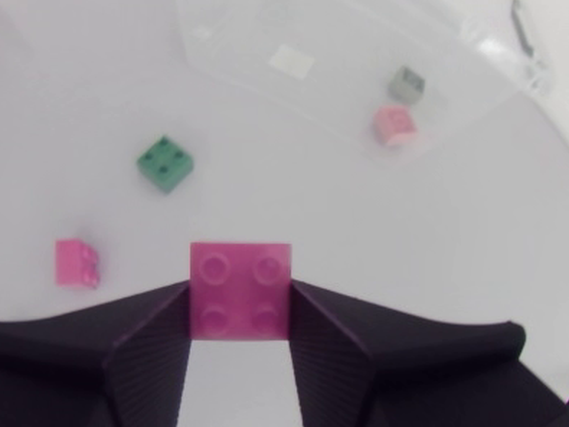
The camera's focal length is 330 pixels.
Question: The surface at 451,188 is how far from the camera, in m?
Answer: 0.307

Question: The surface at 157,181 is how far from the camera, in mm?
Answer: 223

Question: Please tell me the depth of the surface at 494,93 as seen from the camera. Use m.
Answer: 0.158

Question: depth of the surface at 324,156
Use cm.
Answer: 28.2

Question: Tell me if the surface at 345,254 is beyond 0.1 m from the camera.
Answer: Yes.

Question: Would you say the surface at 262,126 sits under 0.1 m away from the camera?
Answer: No.

